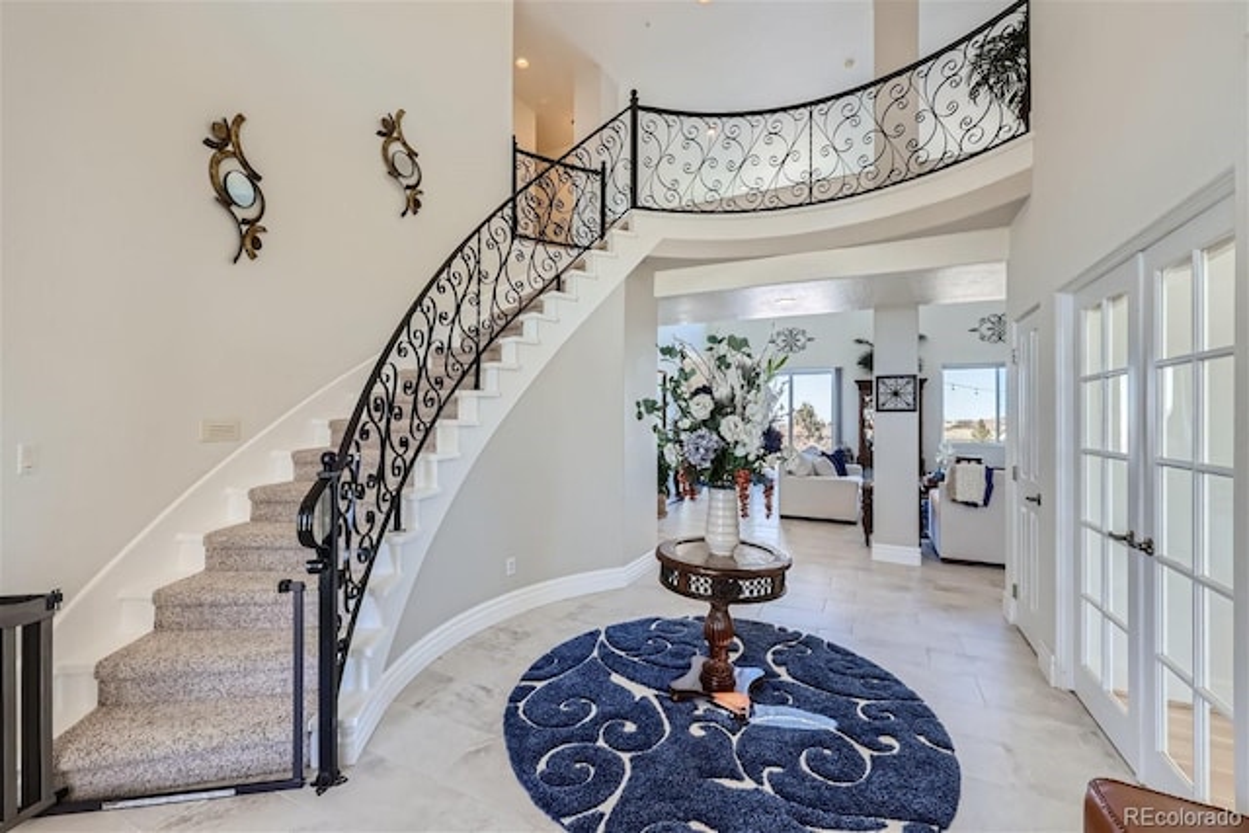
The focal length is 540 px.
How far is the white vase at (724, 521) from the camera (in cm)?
277.0
